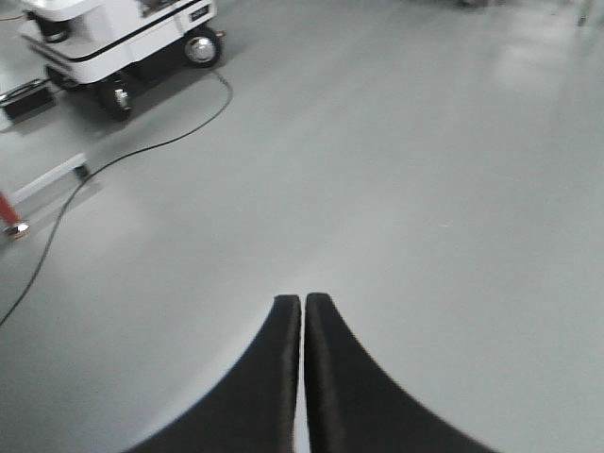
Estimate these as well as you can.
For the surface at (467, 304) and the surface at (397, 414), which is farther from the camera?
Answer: The farther one is the surface at (467, 304).
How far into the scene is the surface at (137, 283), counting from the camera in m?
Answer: Its depth is about 1.35 m.
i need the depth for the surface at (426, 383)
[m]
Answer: That's 1.06 m.
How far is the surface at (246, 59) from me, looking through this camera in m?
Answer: 2.25 m or so.
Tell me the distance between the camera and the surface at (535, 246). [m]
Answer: I'd estimate 1.29 m.
